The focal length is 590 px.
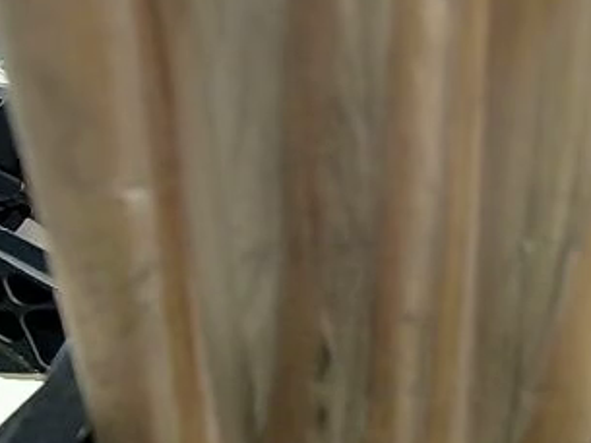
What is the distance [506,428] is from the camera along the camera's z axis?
0.174 ft

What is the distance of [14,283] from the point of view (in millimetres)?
162

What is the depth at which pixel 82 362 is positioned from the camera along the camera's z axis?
0.06m

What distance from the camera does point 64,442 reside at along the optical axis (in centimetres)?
5.8

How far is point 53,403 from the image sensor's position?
0.06m

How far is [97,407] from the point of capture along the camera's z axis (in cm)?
5.7
